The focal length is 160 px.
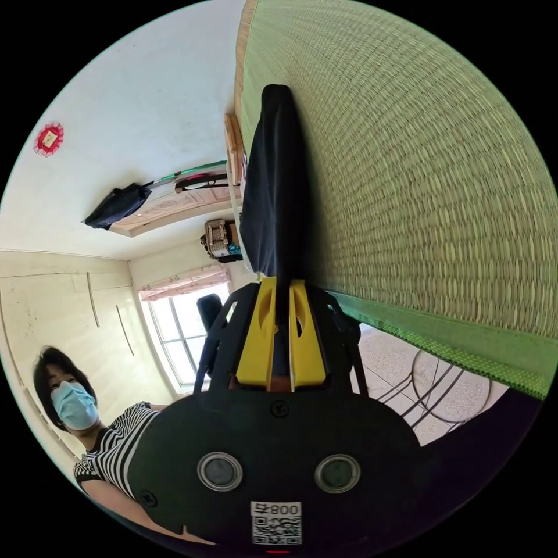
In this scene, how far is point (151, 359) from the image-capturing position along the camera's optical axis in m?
2.558

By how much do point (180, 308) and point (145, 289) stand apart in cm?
83.5

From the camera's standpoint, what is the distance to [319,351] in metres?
0.068

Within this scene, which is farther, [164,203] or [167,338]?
[167,338]

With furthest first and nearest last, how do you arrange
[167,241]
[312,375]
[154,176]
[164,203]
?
[167,241] > [164,203] > [154,176] > [312,375]

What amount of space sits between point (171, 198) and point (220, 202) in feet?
2.141

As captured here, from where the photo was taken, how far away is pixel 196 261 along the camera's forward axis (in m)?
2.724

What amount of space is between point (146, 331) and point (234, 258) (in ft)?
8.209

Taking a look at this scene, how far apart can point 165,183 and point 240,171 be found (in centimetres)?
79.8

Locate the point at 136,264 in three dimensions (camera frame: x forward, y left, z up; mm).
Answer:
(2492, 2902, 359)

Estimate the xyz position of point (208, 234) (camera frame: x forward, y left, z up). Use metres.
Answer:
(2.050, 0.993, 0.651)

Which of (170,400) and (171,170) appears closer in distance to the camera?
(171,170)

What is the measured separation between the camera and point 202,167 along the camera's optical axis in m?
0.958

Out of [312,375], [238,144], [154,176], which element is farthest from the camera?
[154,176]

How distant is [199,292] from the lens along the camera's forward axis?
289.6 centimetres

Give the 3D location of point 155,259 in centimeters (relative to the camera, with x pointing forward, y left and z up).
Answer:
(256.5, 242.1, 43.3)

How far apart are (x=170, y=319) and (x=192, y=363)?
3.744 ft

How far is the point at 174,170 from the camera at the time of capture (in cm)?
88.3

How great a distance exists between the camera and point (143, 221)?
153.1 cm

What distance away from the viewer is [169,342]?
117.30 inches

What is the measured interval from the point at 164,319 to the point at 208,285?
4.648 feet

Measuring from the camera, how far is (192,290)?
2.725m

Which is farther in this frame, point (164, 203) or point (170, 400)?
point (170, 400)
